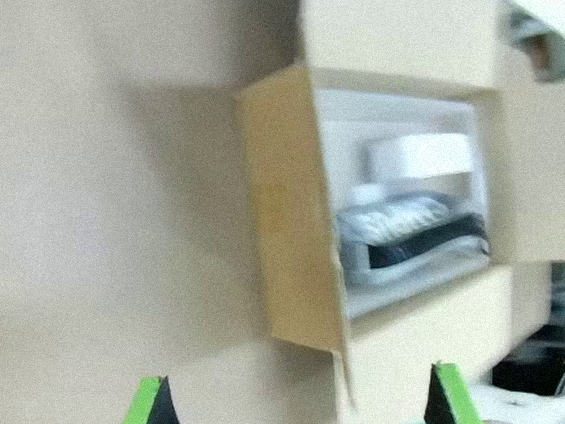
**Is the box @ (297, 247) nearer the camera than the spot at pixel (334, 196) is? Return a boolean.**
true

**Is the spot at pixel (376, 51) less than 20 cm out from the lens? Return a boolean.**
false

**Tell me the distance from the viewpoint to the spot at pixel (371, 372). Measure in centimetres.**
about 43.1 cm

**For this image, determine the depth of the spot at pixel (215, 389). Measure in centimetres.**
about 43.5 cm

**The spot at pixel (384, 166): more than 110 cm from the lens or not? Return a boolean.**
false

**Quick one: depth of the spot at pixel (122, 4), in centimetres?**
about 38.6 cm

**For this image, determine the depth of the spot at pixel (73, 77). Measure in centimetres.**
about 36.2 cm

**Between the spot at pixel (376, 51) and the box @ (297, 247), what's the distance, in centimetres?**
about 20.2 cm

